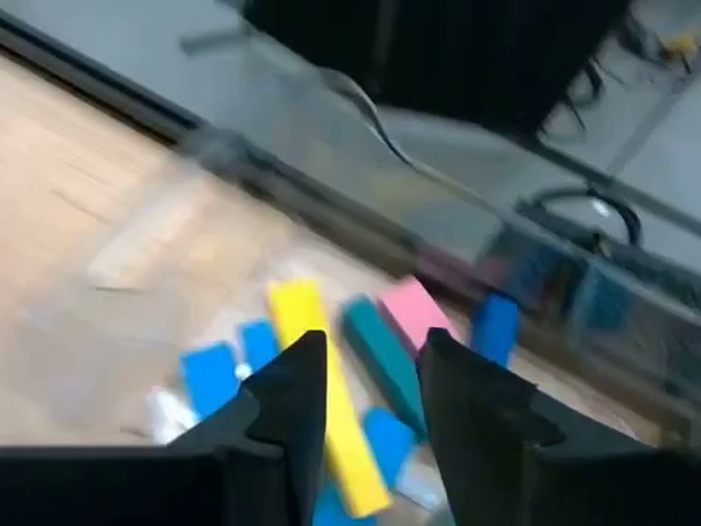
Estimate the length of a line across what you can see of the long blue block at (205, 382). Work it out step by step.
Actual size ≈ 2.2 cm
Edges: (187, 388), (234, 373)
Apparent size = √((234 − 187)² + (388 − 373)²) = 49 px
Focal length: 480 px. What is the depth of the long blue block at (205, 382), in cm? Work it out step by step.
Distance = focal length × actual size ÷ apparent size = 480 × 2.2 ÷ 49 = 21.6 cm
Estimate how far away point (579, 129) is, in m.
1.567
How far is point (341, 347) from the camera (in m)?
0.246
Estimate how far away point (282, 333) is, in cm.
22.7
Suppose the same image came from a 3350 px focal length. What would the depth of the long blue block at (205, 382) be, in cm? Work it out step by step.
Distance = focal length × actual size ÷ apparent size = 3350 × 2.2 ÷ 49 = 150.4 cm
